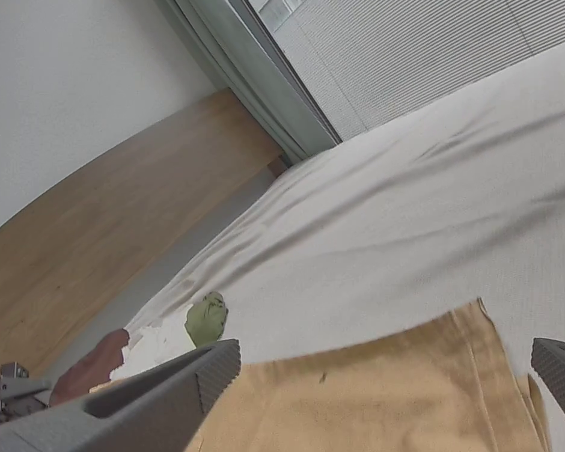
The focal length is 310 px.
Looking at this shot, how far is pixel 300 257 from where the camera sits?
1.544 feet

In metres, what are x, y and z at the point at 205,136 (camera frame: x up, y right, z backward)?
(0.349, -0.320, -1.261)

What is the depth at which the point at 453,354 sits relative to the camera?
161 mm

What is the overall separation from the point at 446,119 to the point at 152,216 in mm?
975

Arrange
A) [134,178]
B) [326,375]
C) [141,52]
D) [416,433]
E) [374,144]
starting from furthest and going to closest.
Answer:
[141,52] > [134,178] > [374,144] > [326,375] > [416,433]

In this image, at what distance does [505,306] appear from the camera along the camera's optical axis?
15.8 centimetres

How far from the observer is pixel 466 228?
243mm

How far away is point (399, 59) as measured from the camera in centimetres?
90.7

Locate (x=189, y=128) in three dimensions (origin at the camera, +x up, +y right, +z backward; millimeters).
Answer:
(374, -382, -1234)

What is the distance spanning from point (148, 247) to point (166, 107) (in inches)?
23.54

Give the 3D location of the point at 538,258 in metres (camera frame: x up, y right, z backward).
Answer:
(-0.027, 0.166, -0.160)

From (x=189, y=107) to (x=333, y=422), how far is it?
1291 mm

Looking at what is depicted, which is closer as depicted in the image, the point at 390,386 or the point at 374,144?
the point at 390,386

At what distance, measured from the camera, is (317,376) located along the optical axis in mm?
235

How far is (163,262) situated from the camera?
1.112 meters

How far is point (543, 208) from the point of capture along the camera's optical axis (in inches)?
7.24

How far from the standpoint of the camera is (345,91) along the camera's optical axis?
112.4 centimetres

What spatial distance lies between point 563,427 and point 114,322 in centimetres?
113.6

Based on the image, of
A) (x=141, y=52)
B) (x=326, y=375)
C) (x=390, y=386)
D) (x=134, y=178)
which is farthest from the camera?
(x=141, y=52)

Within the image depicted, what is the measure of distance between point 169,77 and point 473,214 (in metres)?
1.415

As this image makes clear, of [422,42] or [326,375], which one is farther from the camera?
[422,42]

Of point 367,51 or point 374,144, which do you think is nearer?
point 374,144

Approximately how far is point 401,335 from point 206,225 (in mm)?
1098
